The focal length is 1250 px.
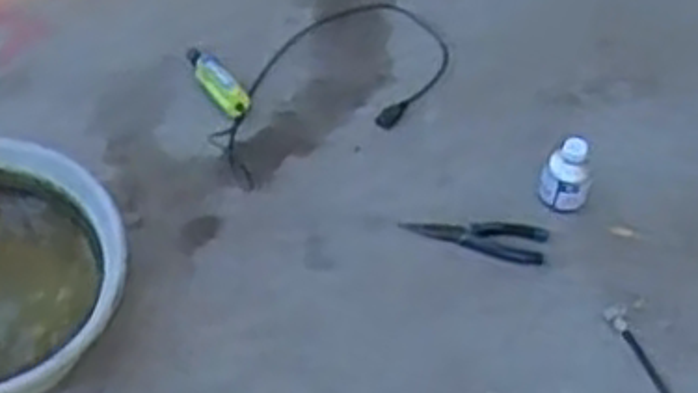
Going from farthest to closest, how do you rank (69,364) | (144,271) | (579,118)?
(579,118) → (144,271) → (69,364)

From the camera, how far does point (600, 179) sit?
5.548 ft

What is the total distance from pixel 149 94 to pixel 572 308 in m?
0.634

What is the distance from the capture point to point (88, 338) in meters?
1.407

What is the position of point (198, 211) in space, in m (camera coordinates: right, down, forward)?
(-0.196, 0.019, 1.614)

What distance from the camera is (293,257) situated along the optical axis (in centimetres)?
159.7

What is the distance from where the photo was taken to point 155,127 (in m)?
1.674

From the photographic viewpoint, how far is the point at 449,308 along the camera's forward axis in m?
1.583

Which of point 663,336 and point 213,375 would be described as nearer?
point 213,375

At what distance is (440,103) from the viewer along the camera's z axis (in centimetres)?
174.9

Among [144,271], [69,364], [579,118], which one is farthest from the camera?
[579,118]

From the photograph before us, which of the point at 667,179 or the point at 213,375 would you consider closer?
the point at 213,375

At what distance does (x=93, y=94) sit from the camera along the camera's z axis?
1.721m

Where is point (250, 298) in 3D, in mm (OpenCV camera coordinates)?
(-123, 128, 1553)

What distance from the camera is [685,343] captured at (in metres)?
1.643

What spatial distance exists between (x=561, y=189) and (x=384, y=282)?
254mm

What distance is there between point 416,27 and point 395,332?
0.505 m

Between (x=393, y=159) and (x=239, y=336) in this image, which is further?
(x=393, y=159)

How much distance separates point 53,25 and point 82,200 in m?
0.418

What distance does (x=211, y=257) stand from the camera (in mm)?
1578

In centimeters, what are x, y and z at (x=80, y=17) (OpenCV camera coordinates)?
(-38.9, -25.9, 179.6)

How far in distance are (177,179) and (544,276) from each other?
0.491 metres

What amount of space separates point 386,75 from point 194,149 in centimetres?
30.2
